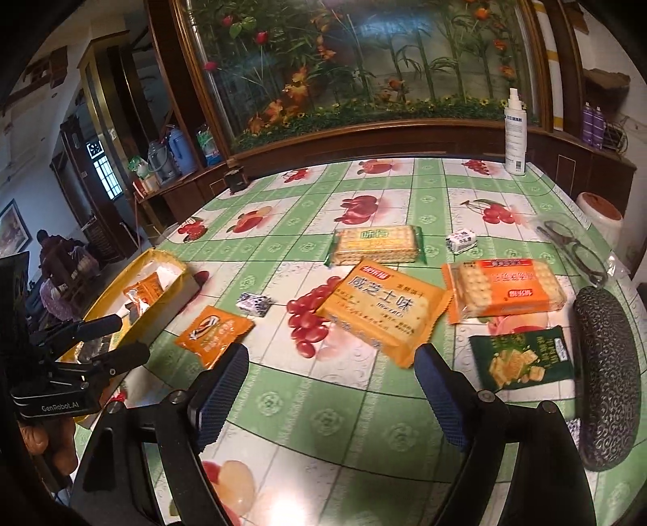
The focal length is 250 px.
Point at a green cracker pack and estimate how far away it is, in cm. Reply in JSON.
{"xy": [378, 245], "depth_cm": 25.5}
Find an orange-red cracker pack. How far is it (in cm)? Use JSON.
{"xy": [506, 291], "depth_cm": 16.8}
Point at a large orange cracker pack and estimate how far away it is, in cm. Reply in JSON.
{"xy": [384, 312], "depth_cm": 19.1}
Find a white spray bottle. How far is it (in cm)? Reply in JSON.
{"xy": [516, 134], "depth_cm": 29.9}
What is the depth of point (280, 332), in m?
0.23
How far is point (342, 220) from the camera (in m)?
0.35
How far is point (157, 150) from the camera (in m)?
1.25
